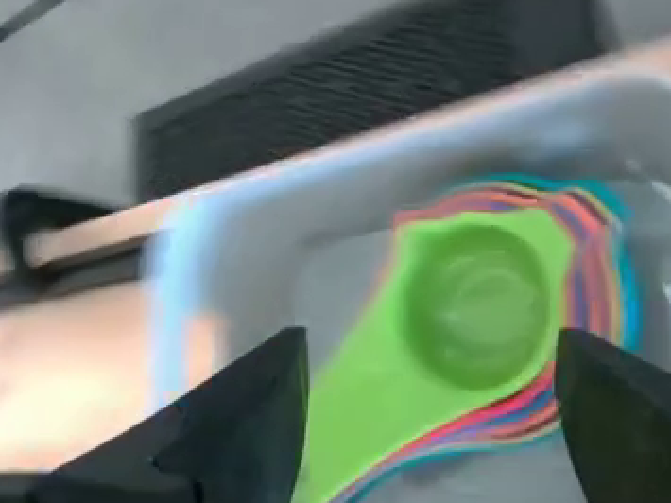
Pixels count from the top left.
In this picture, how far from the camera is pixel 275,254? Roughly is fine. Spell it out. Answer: Twenty-seven centimetres
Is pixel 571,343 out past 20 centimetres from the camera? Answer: No
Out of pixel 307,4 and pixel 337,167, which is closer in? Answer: Pixel 337,167
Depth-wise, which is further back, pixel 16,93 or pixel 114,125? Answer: Pixel 16,93
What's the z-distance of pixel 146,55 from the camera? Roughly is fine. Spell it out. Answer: One hundred fifty centimetres
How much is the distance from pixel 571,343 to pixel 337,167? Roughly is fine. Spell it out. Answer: Twelve centimetres
